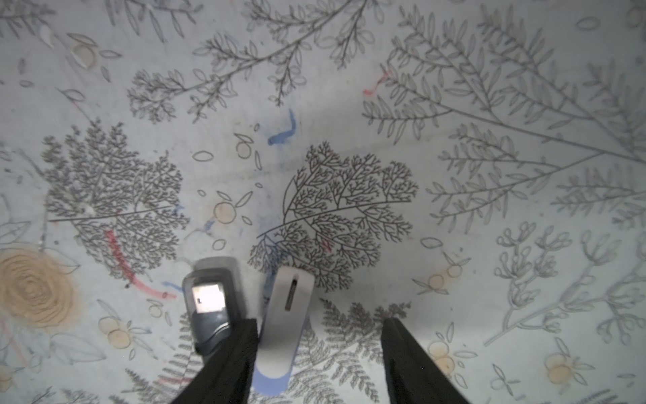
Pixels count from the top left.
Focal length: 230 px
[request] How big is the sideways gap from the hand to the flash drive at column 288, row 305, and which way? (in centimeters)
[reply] Something like 1.4 cm left.
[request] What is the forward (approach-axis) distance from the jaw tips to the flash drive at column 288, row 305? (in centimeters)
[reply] 0.6 cm from the fingertips.
